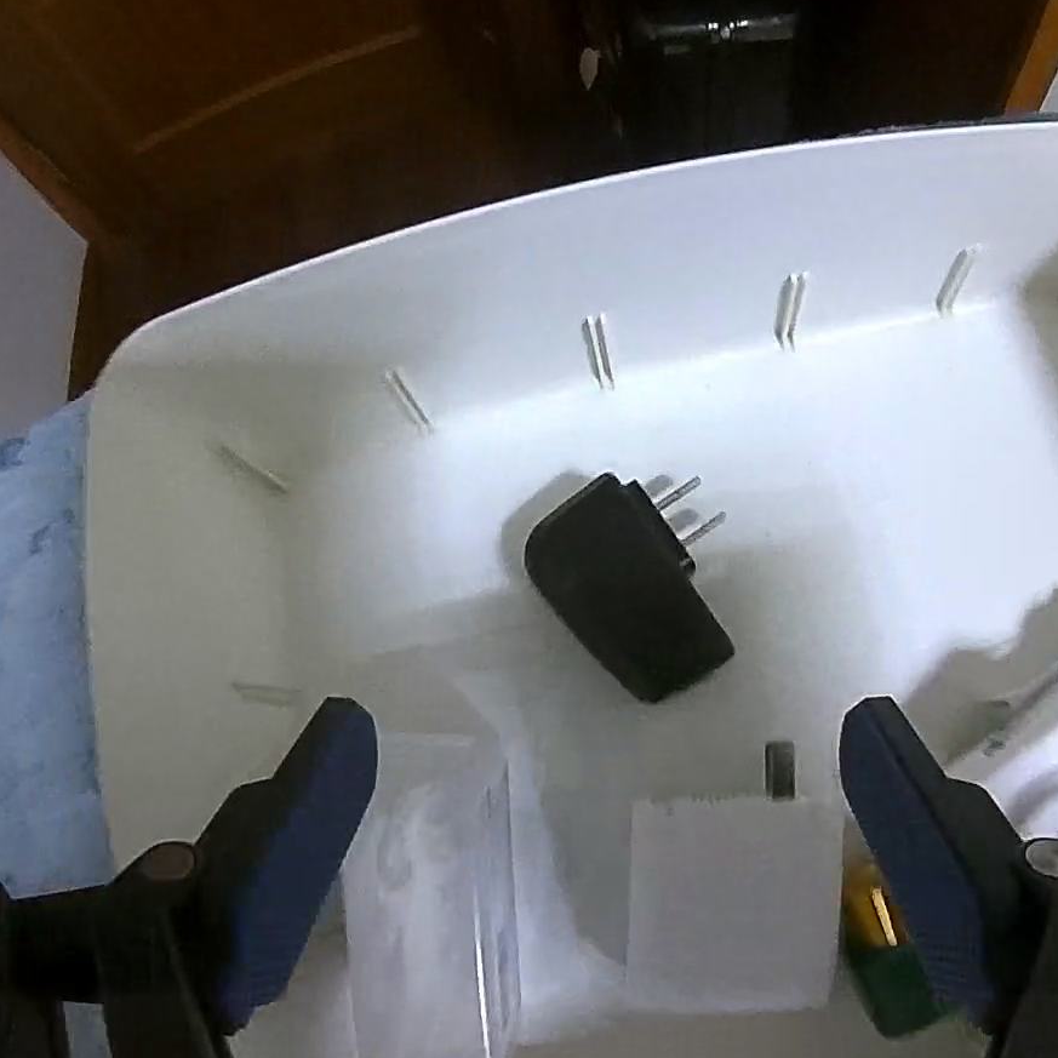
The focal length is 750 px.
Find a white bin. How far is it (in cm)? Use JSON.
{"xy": [959, 372], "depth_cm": 22.0}
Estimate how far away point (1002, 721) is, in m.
0.190
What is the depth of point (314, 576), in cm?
22.0
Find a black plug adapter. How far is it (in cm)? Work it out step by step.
Pixel: (608, 559)
Endpoints: (584, 487), (715, 668)
Span in the image = √((715 - 584)² + (668 - 487)²) = 223 px
Real span ≈ 5.8 cm
Depth = focal length × real span / span in the image = 750 × 5.8 / 223 = 19.5 cm
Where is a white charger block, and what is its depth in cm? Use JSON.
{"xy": [736, 881], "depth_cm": 16.0}
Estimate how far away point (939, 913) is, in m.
0.072
